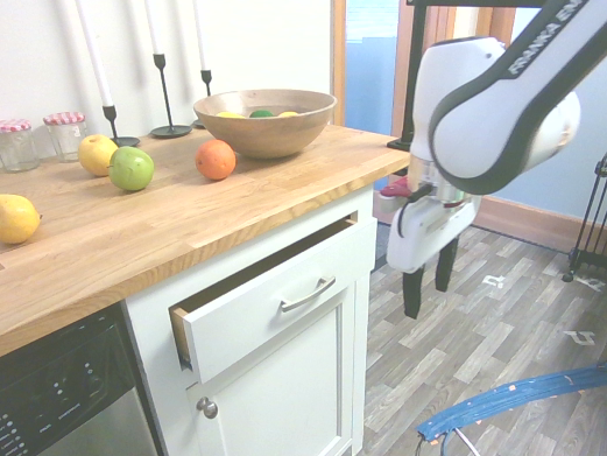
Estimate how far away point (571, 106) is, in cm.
45.5
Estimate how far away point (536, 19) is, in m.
0.358
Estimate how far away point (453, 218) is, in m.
0.608
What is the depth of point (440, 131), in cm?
42.3
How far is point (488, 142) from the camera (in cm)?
39.5
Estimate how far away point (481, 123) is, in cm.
39.4
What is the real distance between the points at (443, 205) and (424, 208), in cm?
4.1
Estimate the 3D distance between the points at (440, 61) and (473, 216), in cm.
25.0
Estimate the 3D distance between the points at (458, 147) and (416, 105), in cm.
14.4
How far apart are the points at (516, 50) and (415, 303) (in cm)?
34.8
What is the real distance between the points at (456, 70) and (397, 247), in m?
0.203
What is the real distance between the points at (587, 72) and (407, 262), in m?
0.263
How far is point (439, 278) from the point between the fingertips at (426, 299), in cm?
4.1
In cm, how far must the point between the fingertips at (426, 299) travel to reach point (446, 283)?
4.2
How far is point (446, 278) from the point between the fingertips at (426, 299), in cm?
4.4
